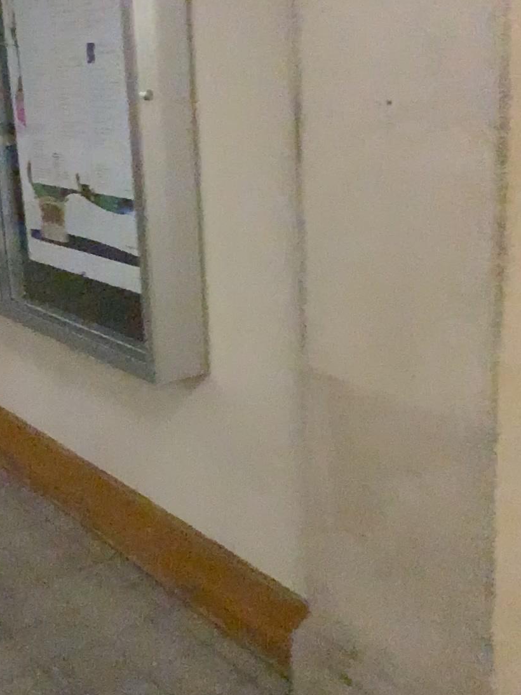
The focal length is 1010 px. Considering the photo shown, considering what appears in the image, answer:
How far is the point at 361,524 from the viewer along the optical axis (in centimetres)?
212

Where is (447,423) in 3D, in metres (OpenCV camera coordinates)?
(0.34, 0.14, 1.85)

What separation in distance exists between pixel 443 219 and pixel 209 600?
5.01ft

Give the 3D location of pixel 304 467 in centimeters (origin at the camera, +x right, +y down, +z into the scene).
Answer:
(10, 27, 228)

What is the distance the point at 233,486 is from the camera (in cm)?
274

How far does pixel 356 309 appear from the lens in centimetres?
199

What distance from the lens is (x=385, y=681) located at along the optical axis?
2.12 m

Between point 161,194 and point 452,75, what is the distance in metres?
1.00

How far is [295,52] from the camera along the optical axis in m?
2.15

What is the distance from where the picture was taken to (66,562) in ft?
10.6

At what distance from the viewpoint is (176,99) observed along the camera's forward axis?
8.11 feet

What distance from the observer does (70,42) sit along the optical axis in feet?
9.32

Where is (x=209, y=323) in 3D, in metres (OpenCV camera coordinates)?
(-0.14, -0.06, 2.69)

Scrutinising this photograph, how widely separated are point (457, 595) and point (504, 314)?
0.59 meters

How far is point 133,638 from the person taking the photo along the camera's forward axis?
2.79 meters
